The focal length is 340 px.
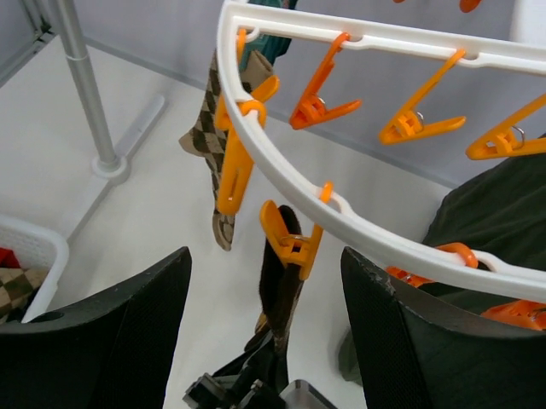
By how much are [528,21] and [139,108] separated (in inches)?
25.07

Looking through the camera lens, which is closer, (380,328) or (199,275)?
(380,328)

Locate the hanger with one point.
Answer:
(358,223)

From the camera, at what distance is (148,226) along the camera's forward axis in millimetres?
557

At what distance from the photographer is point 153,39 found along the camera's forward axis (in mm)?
685

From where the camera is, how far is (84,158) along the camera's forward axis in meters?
0.58

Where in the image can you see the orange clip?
(289, 243)

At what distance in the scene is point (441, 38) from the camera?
0.17m

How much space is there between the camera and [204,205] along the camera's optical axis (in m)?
0.60

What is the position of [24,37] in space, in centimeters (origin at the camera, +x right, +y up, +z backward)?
(-53.0, 36.2, -70.5)

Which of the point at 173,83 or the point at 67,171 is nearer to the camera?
the point at 67,171

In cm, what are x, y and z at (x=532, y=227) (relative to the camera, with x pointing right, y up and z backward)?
(28.8, -2.3, -36.6)

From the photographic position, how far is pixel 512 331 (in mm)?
65

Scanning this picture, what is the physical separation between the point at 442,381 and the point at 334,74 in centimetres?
64.0

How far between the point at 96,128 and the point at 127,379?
0.47 meters

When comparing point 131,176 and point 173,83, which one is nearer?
point 131,176

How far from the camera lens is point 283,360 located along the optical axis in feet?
0.90

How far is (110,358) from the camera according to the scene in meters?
0.07

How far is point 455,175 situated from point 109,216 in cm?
71.1
